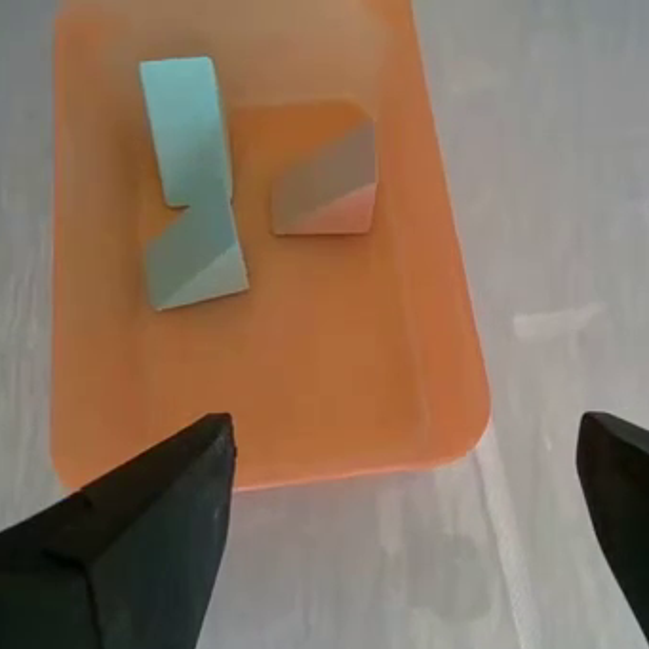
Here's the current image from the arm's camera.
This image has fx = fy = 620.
Prompt: If a robot that mixes up left and right were told to grab the one on the left in this view, which of the tan-and-orange block at (326, 191) or the light-blue block at (189, 136) would it grab?
A: the tan-and-orange block
B: the light-blue block
Response: A

Prompt: Would sliding the tan-and-orange block at (326, 191) leftward in the image start closing the horizontal gap to the light-blue block at (189, 136)?
A: yes
B: no
Response: A

